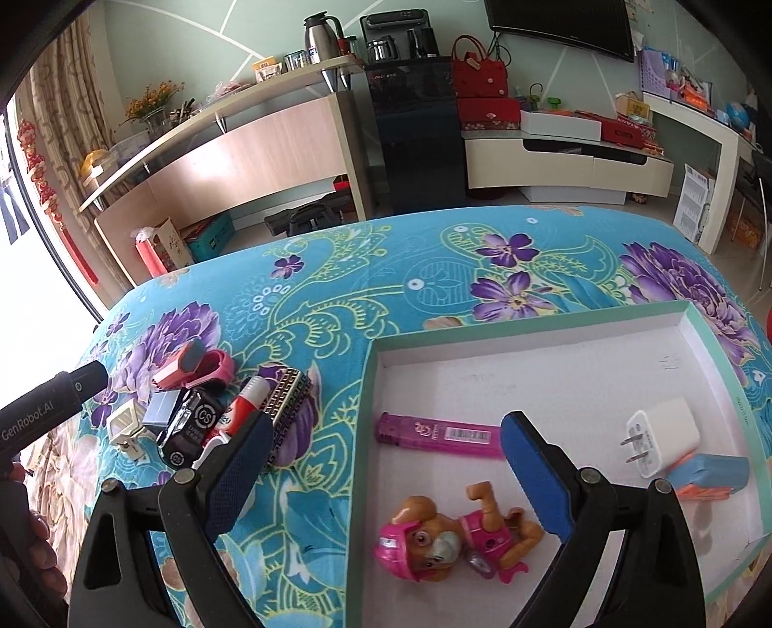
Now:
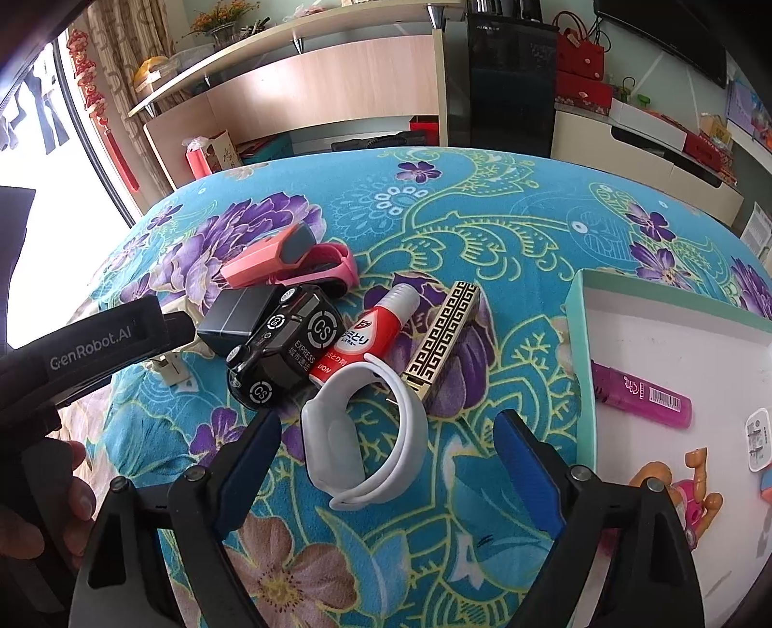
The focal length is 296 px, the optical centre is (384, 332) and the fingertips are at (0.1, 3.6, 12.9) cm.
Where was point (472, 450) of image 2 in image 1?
[298, 488]
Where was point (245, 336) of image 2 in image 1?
[165, 424]
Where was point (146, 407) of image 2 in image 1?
[121, 477]
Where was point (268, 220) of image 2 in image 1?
[186, 329]
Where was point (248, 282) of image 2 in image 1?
[169, 385]
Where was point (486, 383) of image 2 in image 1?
[310, 440]
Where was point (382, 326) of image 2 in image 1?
[239, 410]
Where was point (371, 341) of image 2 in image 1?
[231, 421]
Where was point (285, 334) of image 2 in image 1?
[183, 422]
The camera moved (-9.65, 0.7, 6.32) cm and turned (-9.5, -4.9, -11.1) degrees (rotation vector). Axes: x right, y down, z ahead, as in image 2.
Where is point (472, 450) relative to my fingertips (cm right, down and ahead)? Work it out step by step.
Same point in image 1: (298, 488)
Lens distortion: too large to triangulate
Estimated depth ≈ 12.2 cm
Right of the camera ≈ 3.9 cm
Down from the camera ≈ 5.4 cm
From the fingertips = (right, down, depth) - fingertips = (3.9, 5.4, 12.2) - (0.1, 3.6, 12.9) = (3.8, 1.8, -0.7) cm
Would the fingertips close on that exact spot? maybe
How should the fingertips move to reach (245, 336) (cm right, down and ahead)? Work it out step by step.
Same point in image 1: (165, 424)
Lens distortion: too large to triangulate
Estimated depth ≈ 13.9 cm
Right of the camera ≈ -7.1 cm
Down from the camera ≈ 0.2 cm
From the fingertips = (right, down, depth) - fingertips = (-7.1, 0.2, 13.9) - (0.1, 3.6, 12.9) = (-7.2, -3.4, 1.0) cm
Would the fingertips close on that exact spot? no
